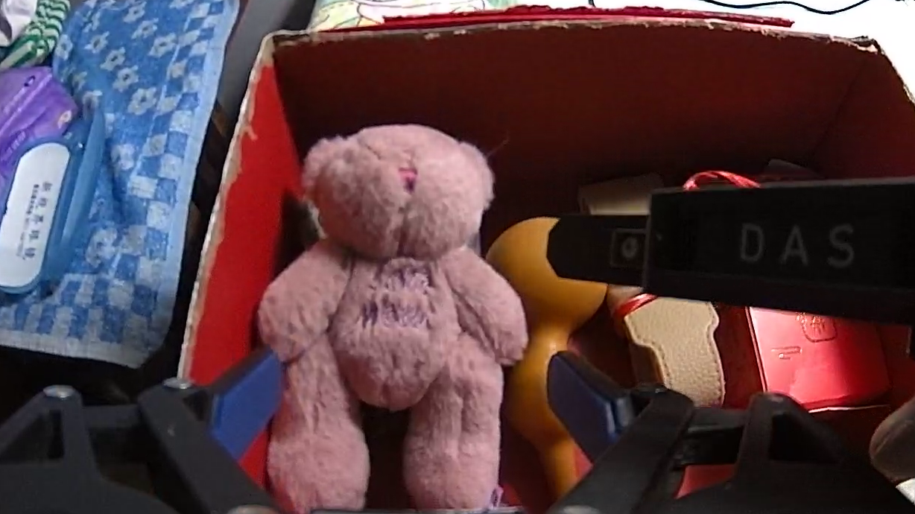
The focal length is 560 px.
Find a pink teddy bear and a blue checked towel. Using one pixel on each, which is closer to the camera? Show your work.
Pink teddy bear: at (395, 296), depth ≈ 19.3 cm
Blue checked towel: at (134, 147), depth ≈ 39.7 cm
Depths: 19.3 < 39.7
Answer: pink teddy bear
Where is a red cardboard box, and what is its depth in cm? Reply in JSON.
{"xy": [246, 206], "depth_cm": 19.3}
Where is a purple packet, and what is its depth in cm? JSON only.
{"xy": [0, 147], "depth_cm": 36.9}
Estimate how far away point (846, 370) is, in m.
0.19
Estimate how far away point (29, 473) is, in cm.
5.8
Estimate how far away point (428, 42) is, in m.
0.22
